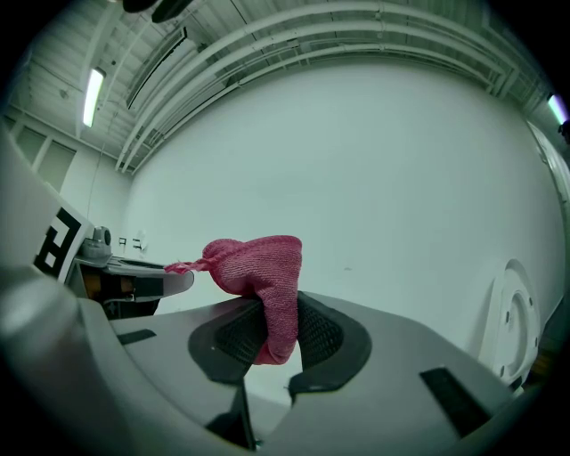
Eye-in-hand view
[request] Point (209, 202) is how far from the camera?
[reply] approximately 70.5 cm
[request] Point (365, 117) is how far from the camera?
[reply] approximately 52.0 cm
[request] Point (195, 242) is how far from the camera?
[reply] approximately 68.3 cm
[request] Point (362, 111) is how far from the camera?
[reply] approximately 53.0 cm
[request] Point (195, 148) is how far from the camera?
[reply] approximately 93.3 cm
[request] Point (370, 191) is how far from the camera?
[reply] approximately 45.2 cm
